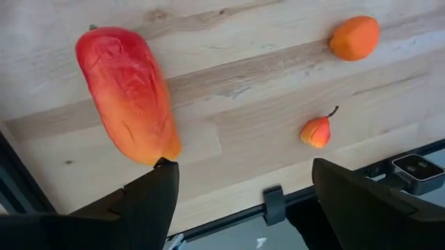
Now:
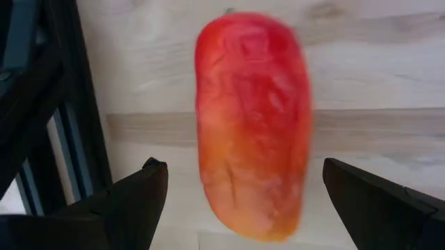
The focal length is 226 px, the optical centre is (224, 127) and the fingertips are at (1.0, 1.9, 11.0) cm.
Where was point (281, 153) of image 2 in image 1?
[151, 106]
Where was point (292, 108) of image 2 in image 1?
[149, 80]
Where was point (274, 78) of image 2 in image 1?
[133, 65]
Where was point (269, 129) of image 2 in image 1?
[140, 95]
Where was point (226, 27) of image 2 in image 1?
[94, 39]
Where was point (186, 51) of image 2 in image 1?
[65, 55]
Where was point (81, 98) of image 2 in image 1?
out of view
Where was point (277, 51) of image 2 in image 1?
[130, 50]
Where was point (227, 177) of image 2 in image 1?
[125, 129]
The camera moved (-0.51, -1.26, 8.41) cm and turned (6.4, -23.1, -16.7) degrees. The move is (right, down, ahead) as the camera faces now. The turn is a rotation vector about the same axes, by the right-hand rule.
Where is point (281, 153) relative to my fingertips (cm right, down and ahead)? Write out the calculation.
In image 1: (151, 106)
Lens distortion: small
Without the rotation = (151, 106) rotated by (-6.4, 23.1, 16.7) degrees = (249, 125)
Parallax in x = 249 - 281 = -32 px
Pixels from centre = 249 - 224 = 25 px
Depth = (focal length × move right - pixels from centre × move ahead) / parallax = (226 × (-0.51) - 25 × 8.41) / (-32) = (-115.26 - 210.25) / (-32) = -325.51 / (-32) = 10.2 cm
Right of the camera = (x - centre x) × depth / focal length = (281 - 224) × 10.2 / 226 = 2.6 cm
Down from the camera = (y - centre y) × depth / focal length = (153 - 127) × 10.2 / 226 = 1.2 cm
From the fingertips = (right, down, depth) - fingertips = (2.6, 1.2, 10.2) - (1.0, 1.9, 11.0) = (1.6, -0.7, -0.8) cm
Between the fingers? yes
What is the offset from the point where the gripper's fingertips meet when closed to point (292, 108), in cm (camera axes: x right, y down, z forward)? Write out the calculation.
In image 1: (149, 80)
Lens distortion: small
Without the rotation = (149, 80) rotated by (-6.4, 23.1, 16.7) degrees = (254, 102)
Parallax in x = 254 - 292 = -38 px
Pixels from centre = 254 - 224 = 30 px
Depth = (focal length × move right - pixels from centre × move ahead) / parallax = (226 × (-0.51) - 30 × 8.41) / (-38) = (-115.26 - 252.3) / (-38) = -367.56 / (-38) = 9.7 cm
Right of the camera = (x - centre x) × depth / focal length = (292 - 224) × 9.7 / 226 = 2.9 cm
Down from the camera = (y - centre y) × depth / focal length = (108 - 127) × 9.7 / 226 = -0.8 cm
From the fingertips = (right, down, depth) - fingertips = (2.9, -0.8, 9.7) - (1.0, 1.9, 11.0) = (1.9, -2.7, -1.3) cm
Between the fingers? no
